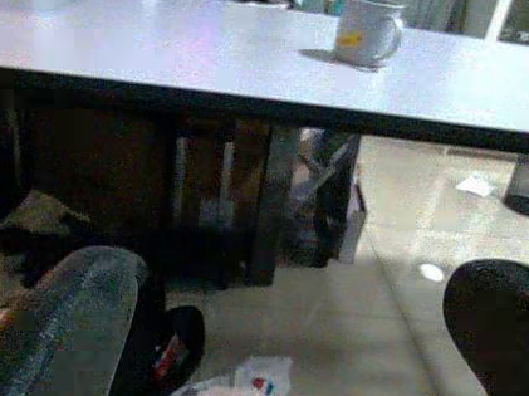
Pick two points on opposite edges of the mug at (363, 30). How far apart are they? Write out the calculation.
Physical size: about 7.9 cm
Endpoints: (338, 25), (400, 39)
Size in pixels = sqrt((400 - 338)^2 + (39 - 25)^2) = 64 px
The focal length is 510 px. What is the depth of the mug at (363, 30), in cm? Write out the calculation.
Distance = focal length * physical size / size in pixels = 510 * 7.9 / 64 = 63.0 cm
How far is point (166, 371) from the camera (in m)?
0.954
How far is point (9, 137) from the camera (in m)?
1.131
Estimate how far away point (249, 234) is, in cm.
132.2
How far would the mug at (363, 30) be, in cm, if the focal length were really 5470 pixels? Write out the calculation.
Distance = focal length * physical size / size in pixels = 5470 * 7.9 / 64 = 675.2 cm
